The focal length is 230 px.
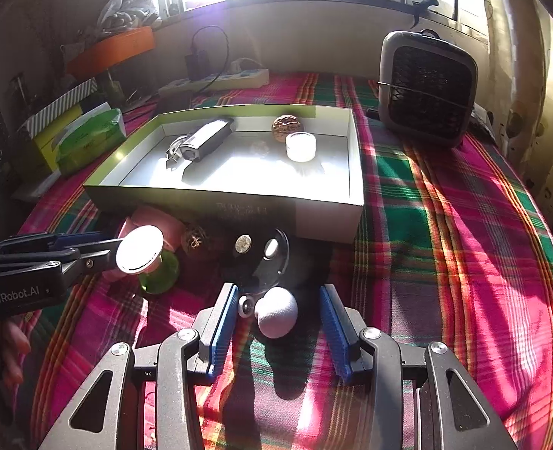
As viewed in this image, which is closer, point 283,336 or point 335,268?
point 283,336

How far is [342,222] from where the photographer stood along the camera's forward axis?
0.133 meters

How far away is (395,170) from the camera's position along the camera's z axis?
197 mm

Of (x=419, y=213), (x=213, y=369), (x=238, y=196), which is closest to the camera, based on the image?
(x=213, y=369)

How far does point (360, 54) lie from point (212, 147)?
0.447 metres

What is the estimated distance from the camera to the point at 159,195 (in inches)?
5.80

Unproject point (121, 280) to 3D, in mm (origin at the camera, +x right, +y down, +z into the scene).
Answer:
(-114, 40, 140)

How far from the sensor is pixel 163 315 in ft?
0.404

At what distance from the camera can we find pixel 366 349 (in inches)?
2.77

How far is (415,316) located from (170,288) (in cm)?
15.2

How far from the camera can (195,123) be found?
0.847 ft

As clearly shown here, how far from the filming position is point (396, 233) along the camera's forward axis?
0.489 ft

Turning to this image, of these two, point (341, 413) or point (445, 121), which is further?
point (445, 121)

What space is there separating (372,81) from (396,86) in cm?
28.9

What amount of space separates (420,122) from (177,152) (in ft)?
0.902

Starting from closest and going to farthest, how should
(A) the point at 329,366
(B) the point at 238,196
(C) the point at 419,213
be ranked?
(A) the point at 329,366
(B) the point at 238,196
(C) the point at 419,213

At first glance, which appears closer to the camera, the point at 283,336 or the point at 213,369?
the point at 213,369

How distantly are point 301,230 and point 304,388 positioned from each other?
3.64 inches

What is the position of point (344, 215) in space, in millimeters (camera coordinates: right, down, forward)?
(39, -5, 129)

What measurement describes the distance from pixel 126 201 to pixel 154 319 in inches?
3.99

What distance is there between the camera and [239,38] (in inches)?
17.07

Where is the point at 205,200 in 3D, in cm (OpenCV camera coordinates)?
(-4.5, -1.5, 14.2)

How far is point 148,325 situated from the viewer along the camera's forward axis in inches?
4.66
